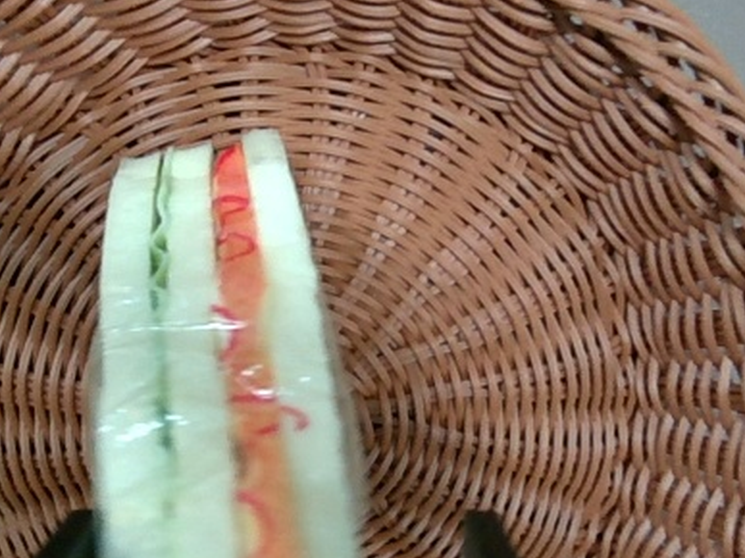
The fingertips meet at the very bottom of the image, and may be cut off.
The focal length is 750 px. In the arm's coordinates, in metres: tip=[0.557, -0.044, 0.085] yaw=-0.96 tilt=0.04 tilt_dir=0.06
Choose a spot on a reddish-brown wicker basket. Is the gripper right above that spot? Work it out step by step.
Reddish-brown wicker basket: pixel (591, 249)
Spot straight below the gripper: (290, 535)
Error right in the image ≈ 0.090 m
Error up in the image ≈ 0.058 m
Image right, in the arm's axes = (cos(yaw), sin(yaw)) = (cos(-0.96), sin(-0.96)) = (0.574, -0.819)
Image up, in the arm's axes = (-sin(yaw), cos(yaw)) = (0.819, 0.574)
Move = error right × image right + error up × image up = 0.090 × (0.574, -0.819) + 0.058 × (0.819, 0.574) = (0.099, -0.040) m
Goal = tip + move = (0.557, -0.044) + (0.099, -0.040) = (0.656, -0.084) m
Length of the move = √(0.099² + (-0.040)²) = 0.107 m
Lined up (within 0.02 m)? 0.107 ≥ 0.02, so no
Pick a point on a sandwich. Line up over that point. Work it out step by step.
Sandwich: pixel (230, 460)
Spot straight below the gripper: (290, 535)
Error right in the image ≈ -0.011 m
Error up in the image ≈ 0.020 m
Image right, in the arm's axes = (cos(yaw), sin(yaw)) = (cos(-0.96), sin(-0.96)) = (0.574, -0.819)
Image up, in the arm's axes = (-sin(yaw), cos(yaw)) = (0.819, 0.574)
Move = error right × image right + error up × image up = -0.011 × (0.574, -0.819) + 0.020 × (0.819, 0.574) = (0.010, 0.020) m
Goal = tip + move = (0.557, -0.044) + (0.010, 0.020) = (0.567, -0.024) m
Length of the move = √(0.010² + 0.020²) = 0.022 m
Already lined up (within 0.02 m)? 0.022 ≥ 0.02, so no
